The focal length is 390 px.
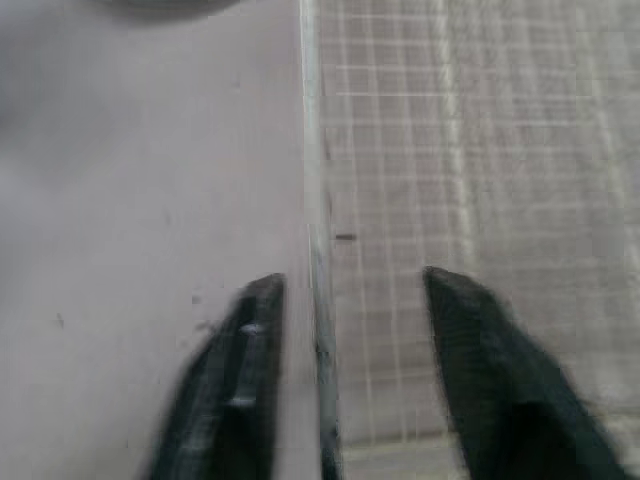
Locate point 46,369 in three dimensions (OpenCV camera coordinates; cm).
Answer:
(-10.9, 5.0, 15.7)

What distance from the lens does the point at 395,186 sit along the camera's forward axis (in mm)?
182

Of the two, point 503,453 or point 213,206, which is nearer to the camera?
point 503,453

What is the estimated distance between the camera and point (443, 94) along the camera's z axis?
19.1 cm

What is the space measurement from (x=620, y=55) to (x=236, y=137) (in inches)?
8.21

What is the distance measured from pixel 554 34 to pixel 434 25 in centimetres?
6.6

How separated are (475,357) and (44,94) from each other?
0.207 m

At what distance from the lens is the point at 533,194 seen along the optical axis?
18.5 centimetres

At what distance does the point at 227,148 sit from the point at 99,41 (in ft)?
0.269

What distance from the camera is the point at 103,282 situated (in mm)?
165

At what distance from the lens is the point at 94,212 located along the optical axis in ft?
0.557

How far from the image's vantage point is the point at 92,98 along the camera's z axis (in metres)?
0.179

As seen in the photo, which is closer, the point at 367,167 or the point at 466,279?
the point at 466,279

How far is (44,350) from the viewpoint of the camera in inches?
6.23

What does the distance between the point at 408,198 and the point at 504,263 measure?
5.3 centimetres

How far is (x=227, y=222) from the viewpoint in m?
0.173

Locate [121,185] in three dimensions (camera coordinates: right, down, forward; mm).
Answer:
(-86, -26, 173)

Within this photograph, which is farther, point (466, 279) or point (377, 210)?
point (377, 210)

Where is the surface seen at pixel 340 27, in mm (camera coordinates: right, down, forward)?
(12, -108, 193)

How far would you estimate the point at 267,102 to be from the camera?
7.27 inches

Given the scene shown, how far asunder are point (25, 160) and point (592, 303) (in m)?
0.263
